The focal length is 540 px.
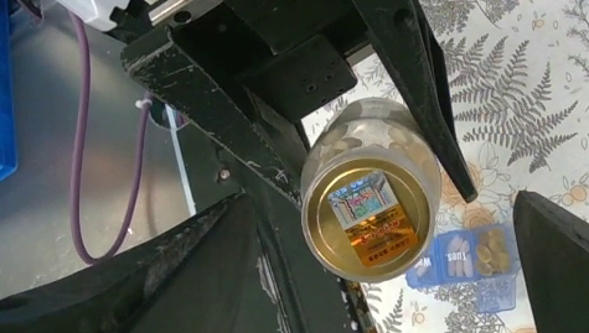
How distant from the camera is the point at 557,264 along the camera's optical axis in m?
0.107

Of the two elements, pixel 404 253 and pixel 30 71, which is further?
pixel 30 71

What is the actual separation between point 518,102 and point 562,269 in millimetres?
365

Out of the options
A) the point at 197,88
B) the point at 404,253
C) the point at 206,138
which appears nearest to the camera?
the point at 404,253

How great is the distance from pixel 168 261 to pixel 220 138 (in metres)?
0.115

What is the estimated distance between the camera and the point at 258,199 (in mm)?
539

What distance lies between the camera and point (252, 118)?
8.30 inches

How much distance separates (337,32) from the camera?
23.2cm

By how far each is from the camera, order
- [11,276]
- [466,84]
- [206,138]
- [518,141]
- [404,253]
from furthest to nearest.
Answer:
[11,276] > [206,138] > [466,84] > [518,141] > [404,253]

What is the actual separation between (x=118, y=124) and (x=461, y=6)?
1.363ft

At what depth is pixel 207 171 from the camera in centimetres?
57.7

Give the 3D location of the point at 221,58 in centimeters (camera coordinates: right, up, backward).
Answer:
(-2.9, 4.4, -22.3)

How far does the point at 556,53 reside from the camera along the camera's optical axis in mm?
427

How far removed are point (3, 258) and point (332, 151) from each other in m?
0.642

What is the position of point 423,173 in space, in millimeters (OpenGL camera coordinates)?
(40, -2, -161)

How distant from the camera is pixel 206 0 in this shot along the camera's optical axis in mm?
193

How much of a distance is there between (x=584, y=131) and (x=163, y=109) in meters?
0.448

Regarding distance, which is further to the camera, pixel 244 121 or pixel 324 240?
pixel 244 121

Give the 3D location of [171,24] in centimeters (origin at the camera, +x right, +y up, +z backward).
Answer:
(-4.3, 5.1, -19.8)

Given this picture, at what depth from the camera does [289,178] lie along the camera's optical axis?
0.217m

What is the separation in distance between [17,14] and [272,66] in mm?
742

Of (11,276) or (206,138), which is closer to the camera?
(206,138)

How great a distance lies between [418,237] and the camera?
16.0cm
